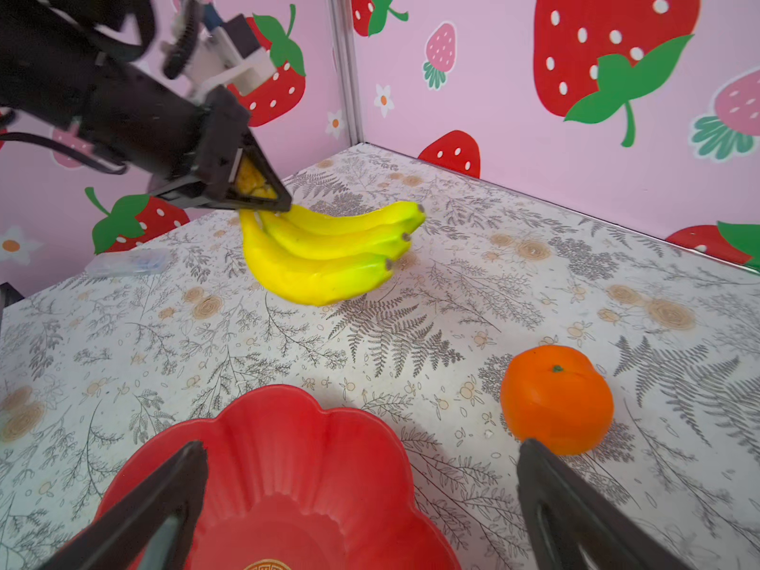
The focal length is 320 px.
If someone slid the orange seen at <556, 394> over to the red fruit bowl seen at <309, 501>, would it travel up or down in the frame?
down
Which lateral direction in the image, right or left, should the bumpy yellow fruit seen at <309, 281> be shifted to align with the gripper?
right
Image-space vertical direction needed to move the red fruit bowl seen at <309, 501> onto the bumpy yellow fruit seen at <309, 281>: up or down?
up
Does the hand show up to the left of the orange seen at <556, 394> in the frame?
yes
